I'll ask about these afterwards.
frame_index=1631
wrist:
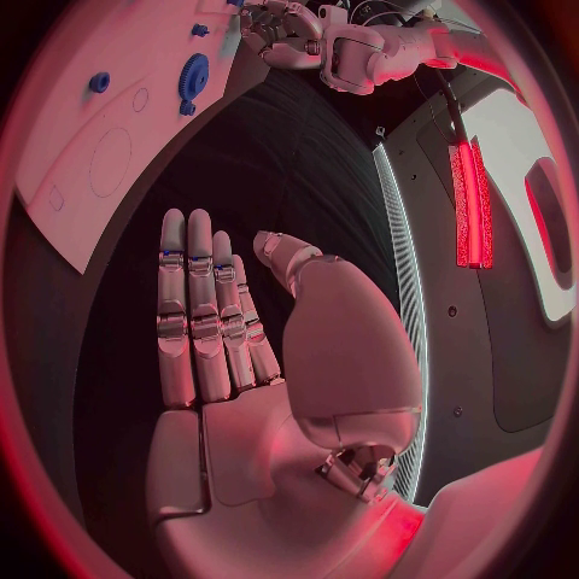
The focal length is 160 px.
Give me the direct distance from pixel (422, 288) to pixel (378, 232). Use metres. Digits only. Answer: 0.70
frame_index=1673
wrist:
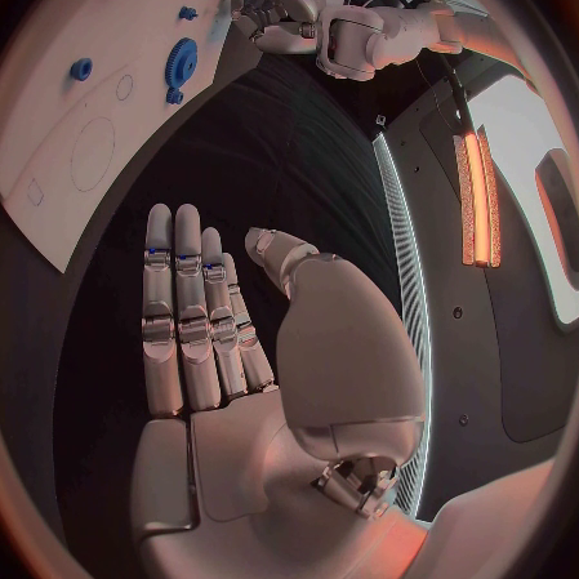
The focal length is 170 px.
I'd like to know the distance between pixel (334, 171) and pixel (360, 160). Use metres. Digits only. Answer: 0.86
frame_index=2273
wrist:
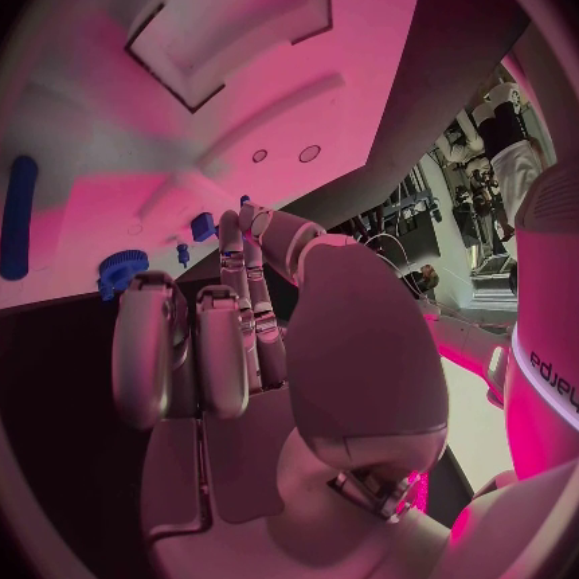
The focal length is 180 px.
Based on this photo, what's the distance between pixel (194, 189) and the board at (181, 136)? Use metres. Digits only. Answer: 0.05
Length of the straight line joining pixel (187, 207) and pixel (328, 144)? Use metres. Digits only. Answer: 0.14
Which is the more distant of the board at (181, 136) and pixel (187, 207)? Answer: pixel (187, 207)
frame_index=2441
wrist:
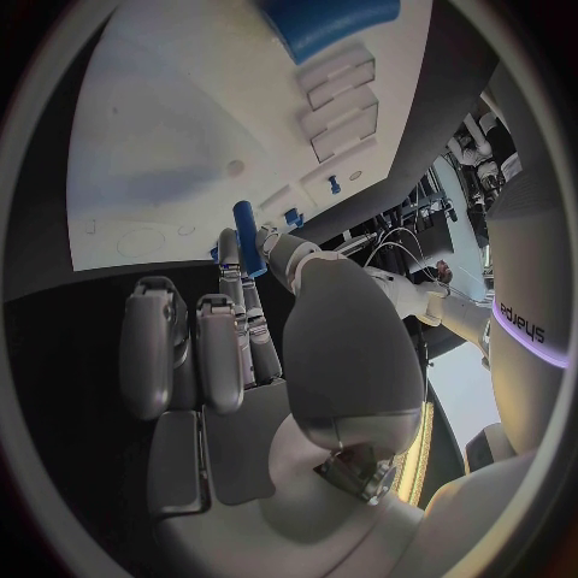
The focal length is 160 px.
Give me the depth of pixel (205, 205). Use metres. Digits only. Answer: 0.16
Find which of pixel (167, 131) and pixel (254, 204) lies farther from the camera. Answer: pixel (254, 204)
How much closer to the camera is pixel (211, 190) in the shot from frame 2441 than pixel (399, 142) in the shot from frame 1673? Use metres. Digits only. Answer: 1.82
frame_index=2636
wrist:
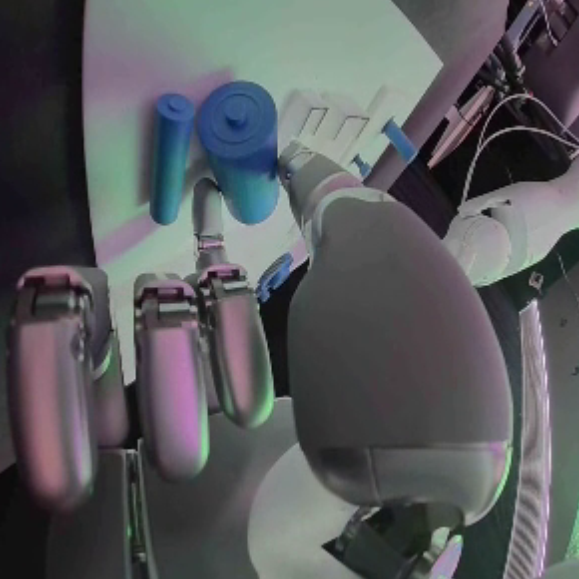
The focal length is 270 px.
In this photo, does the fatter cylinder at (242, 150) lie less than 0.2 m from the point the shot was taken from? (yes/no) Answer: Yes
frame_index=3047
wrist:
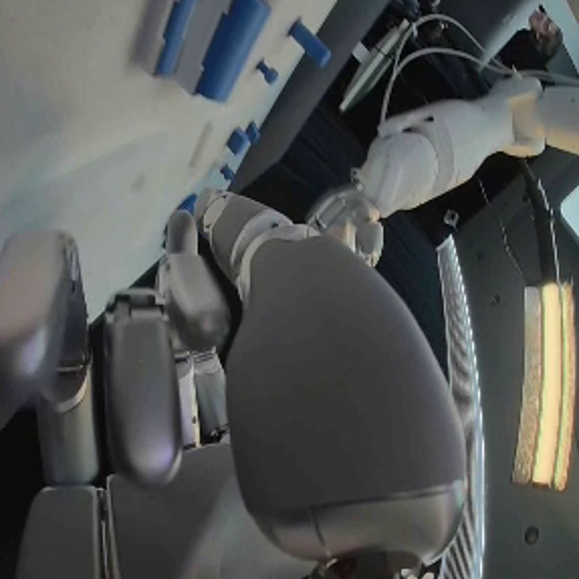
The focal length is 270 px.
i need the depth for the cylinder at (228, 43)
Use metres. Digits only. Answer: 0.12
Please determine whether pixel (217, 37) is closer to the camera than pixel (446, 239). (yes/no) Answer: Yes
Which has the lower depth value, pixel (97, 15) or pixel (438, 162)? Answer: pixel (97, 15)
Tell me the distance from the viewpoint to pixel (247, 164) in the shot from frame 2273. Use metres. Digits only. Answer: 0.13
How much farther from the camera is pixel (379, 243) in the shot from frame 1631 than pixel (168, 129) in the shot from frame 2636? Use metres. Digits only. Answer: 1.46
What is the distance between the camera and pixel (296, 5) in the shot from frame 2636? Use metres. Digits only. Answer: 0.09
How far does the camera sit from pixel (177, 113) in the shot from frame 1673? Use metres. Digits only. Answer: 0.19
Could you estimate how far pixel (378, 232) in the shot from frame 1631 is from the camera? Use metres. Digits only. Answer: 1.58
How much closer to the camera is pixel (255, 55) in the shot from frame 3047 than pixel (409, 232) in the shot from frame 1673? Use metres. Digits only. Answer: 1.54
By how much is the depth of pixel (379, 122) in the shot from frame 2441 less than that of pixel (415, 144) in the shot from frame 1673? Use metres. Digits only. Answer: 1.55
